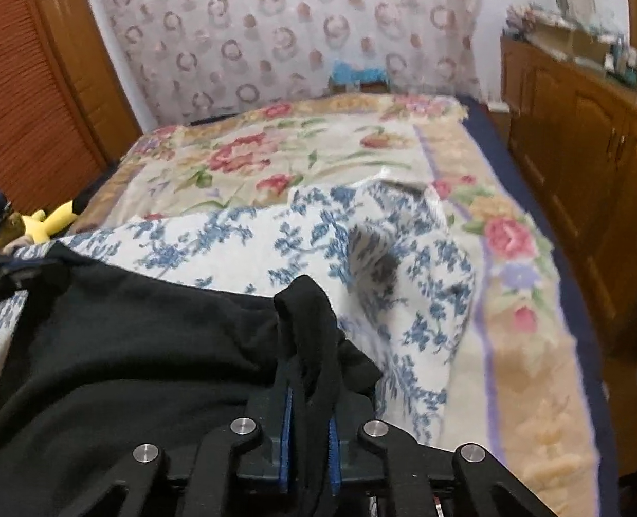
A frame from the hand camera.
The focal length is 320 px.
how far away is the blue-flowered cover at [264, 241] from the camera in this shot
I need it in cm. Roughly is fine.
21
Under 40 centimetres from the camera, the spot at pixel [278, 185]?
nope
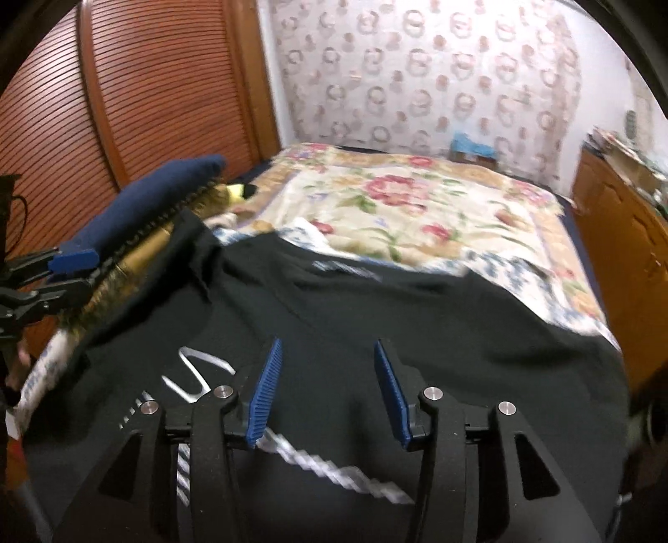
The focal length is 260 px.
how far away is the spot at pixel [235, 135] from the camera in this shot
I need it in cm. Roughly is fine.
102
Under 40 centimetres from the camera, the spot at pixel [341, 303]?
yep
